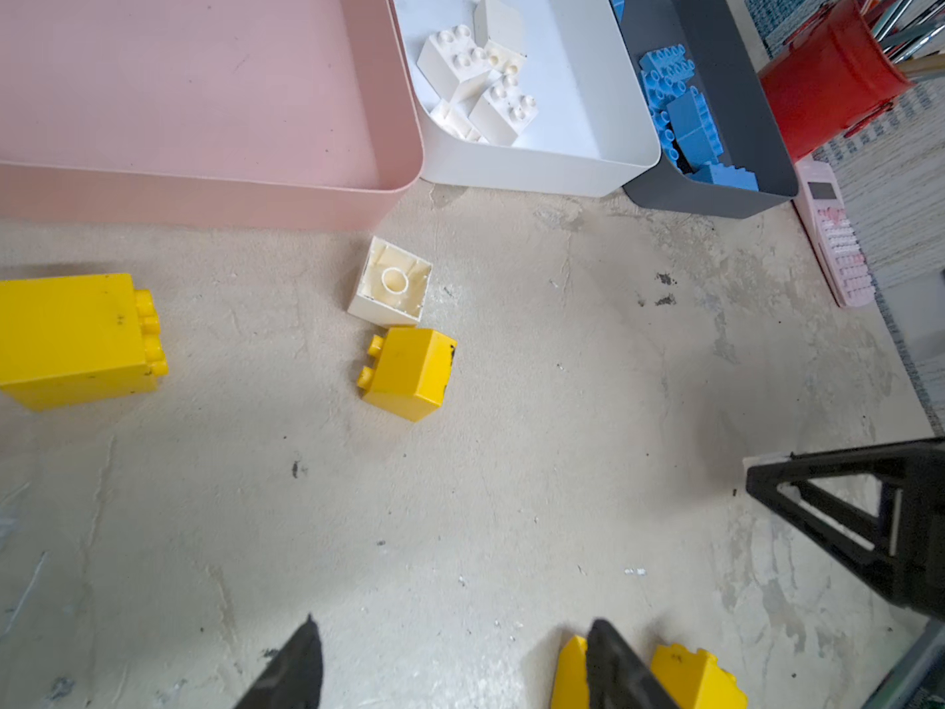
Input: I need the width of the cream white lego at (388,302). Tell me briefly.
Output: 3.1 cm
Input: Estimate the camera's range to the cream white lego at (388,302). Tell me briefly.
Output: Close to 21.1 cm.
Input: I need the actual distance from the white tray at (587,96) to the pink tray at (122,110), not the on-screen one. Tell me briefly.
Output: approx 30.7 cm
